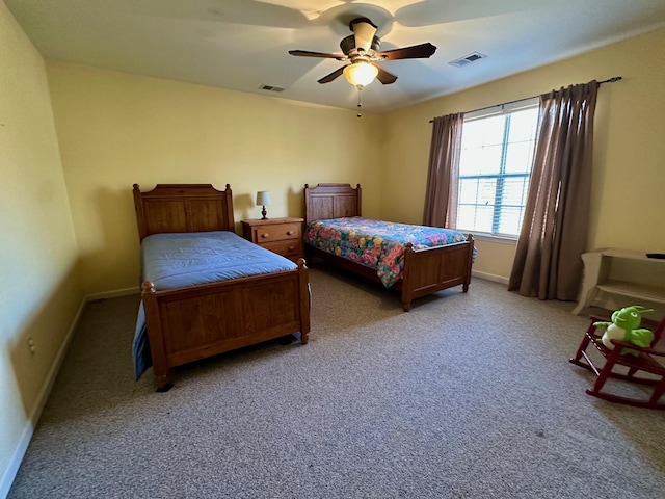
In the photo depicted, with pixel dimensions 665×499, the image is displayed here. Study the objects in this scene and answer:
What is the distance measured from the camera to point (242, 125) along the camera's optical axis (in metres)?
4.15

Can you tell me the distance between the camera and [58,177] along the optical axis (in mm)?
2996

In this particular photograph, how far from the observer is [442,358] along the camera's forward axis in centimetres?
227

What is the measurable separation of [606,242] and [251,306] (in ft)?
11.9

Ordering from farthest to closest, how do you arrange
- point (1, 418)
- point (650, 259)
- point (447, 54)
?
point (447, 54)
point (650, 259)
point (1, 418)

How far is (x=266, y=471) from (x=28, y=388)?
1.48m

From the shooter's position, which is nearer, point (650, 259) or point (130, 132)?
point (650, 259)

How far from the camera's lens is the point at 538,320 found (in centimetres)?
288

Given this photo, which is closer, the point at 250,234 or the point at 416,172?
the point at 250,234

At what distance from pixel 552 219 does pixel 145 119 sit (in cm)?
494

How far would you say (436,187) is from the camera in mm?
4441

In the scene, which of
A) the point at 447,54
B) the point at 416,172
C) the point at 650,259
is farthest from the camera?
the point at 416,172

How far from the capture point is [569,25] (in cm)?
245

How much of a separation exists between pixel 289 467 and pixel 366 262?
2346mm

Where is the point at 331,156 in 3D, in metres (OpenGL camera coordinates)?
(-0.01, 1.62, -5.04)

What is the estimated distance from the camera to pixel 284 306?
2.36 meters

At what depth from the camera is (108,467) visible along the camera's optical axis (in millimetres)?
1393

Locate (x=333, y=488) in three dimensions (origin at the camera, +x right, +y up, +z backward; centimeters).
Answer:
(0, -106, -129)

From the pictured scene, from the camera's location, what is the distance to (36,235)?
219 cm

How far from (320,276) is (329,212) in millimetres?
1225

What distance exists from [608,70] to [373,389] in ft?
12.4

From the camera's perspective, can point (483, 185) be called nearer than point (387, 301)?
No

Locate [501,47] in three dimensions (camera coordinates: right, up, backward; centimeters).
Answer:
(165, 197, -281)
